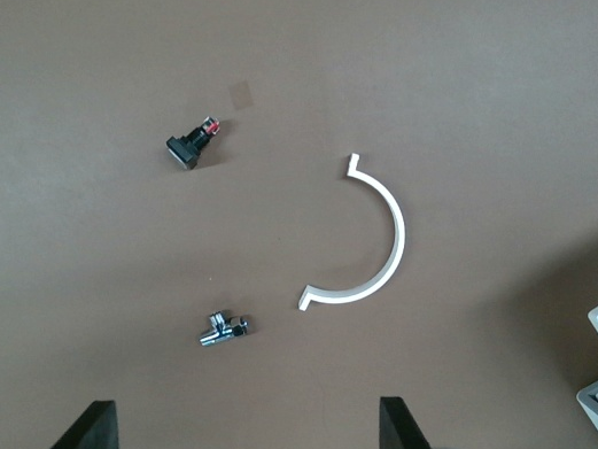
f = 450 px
Less than 70 cm from the camera: is that where the spot at pixel [280, 129] is? -> Yes.
Would you say the spot at pixel [227, 285] sits under 100 cm away from the camera? -> Yes.
How far off is the spot at pixel [458, 61] from whoever took this picture? -> 50.7 cm.
How far does the camera sit from the spot at pixel [204, 84]? -> 51.4 cm.
Depth to the spot at pixel [489, 260], please. -> 53.3 cm.
What's the camera's distance to the spot at pixel [534, 111]? -> 51.2 cm.
